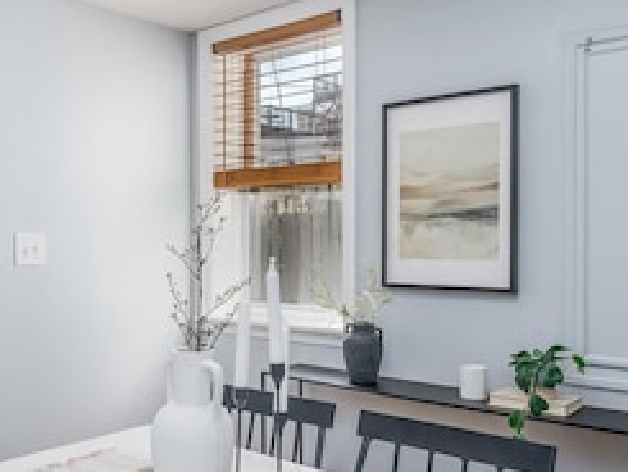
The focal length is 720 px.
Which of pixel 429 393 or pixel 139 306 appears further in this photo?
pixel 139 306

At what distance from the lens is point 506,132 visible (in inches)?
99.5

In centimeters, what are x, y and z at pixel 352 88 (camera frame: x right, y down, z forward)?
(14, -59, 292)

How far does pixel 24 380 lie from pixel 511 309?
1.83 meters

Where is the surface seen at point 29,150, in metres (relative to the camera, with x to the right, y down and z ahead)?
(-1.13, -0.34, 2.74)

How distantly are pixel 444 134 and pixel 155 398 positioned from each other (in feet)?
5.81

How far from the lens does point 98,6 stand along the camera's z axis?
3.02 metres

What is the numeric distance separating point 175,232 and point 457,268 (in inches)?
56.0

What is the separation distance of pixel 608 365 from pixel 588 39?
103 centimetres

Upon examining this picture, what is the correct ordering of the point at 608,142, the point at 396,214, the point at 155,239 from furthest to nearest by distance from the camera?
the point at 155,239
the point at 396,214
the point at 608,142

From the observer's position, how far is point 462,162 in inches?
103

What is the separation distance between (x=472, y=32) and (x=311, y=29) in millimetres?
770

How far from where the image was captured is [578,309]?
240cm

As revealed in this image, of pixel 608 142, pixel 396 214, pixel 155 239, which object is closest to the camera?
pixel 608 142

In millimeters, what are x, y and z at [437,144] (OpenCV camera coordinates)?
(435, -331, 2684)

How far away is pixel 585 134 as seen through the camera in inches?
94.4

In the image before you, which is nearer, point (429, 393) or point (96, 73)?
point (429, 393)

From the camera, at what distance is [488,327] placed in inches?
102

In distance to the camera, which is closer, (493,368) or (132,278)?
(493,368)

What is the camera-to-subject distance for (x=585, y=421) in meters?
2.19

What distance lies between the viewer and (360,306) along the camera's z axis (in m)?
2.82

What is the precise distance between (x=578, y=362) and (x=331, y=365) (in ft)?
3.44

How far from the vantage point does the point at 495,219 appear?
2.55 m
